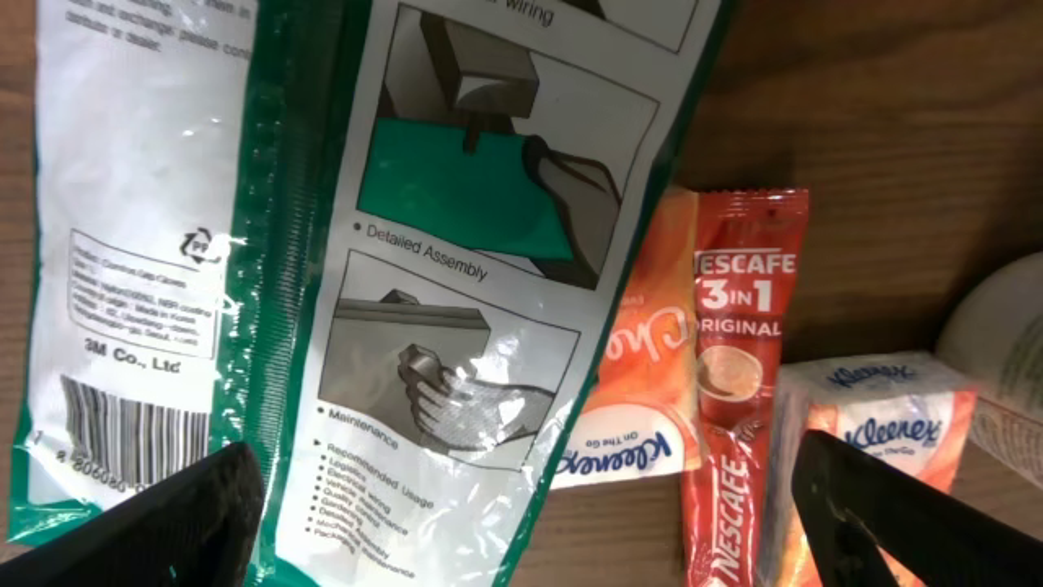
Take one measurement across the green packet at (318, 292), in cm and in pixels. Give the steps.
Actual span ≈ 13.5 cm
Edge pixels: (35, 292), (620, 292)
Span in the image = 620 - 35 = 585 px
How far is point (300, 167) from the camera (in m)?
0.104
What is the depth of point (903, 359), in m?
0.156
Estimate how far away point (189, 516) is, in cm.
7.5
